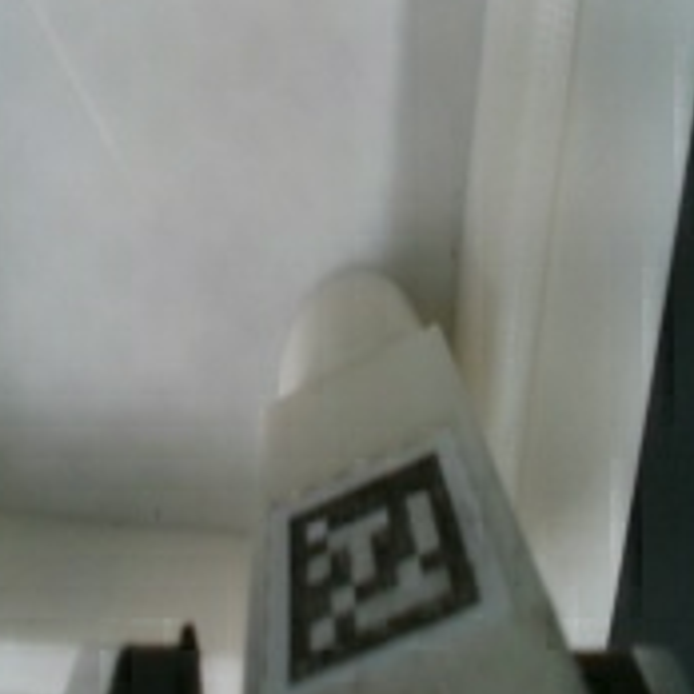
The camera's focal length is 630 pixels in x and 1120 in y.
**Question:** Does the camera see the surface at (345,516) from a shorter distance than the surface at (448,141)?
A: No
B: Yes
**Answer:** B: Yes

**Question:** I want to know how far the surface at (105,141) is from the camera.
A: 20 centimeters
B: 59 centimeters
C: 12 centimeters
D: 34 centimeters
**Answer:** C: 12 centimeters

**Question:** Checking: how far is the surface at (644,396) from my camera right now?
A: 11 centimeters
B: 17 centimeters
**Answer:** A: 11 centimeters

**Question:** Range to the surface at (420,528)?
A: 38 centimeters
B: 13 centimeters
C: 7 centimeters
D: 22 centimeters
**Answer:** C: 7 centimeters

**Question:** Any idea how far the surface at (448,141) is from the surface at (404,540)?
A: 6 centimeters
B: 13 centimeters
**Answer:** A: 6 centimeters

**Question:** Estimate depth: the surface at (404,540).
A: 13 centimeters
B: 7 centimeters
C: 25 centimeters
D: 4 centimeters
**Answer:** B: 7 centimeters

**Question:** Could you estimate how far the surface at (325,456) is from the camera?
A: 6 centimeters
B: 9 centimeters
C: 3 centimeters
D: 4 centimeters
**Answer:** B: 9 centimeters

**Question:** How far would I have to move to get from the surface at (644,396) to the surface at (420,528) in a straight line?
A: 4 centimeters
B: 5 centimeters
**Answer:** B: 5 centimeters

